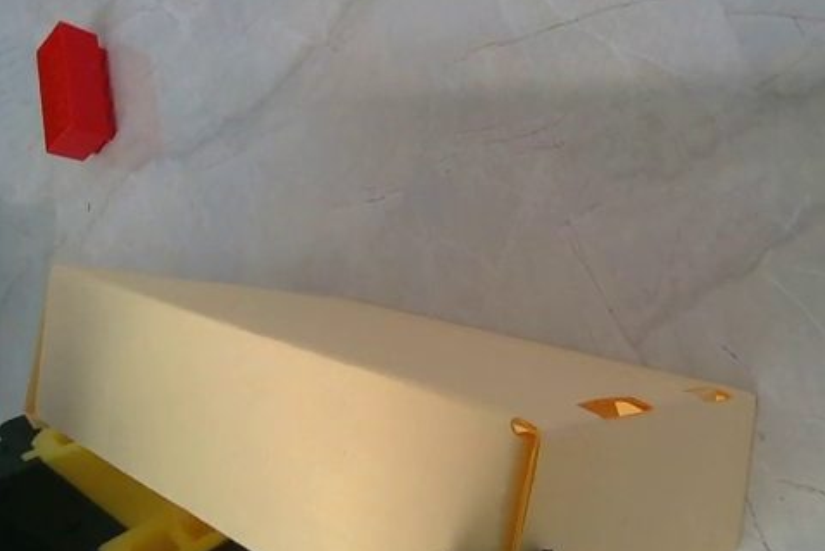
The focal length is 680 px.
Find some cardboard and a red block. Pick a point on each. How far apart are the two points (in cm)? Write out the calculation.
Cardboard: at (354, 439), depth ≈ 10.8 cm
Red block: at (75, 87), depth ≈ 35.2 cm
Offset in the image plane ≈ 24.4 cm
Depth offset = 35.2 - 10.8 = 24.4 cm
Distance = √(offset in the image plane² + depth offset²) = √(24.4² + 24.4²) = 34.5 cm
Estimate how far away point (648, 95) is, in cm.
18.4
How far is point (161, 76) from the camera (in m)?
0.34
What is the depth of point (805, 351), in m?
0.16
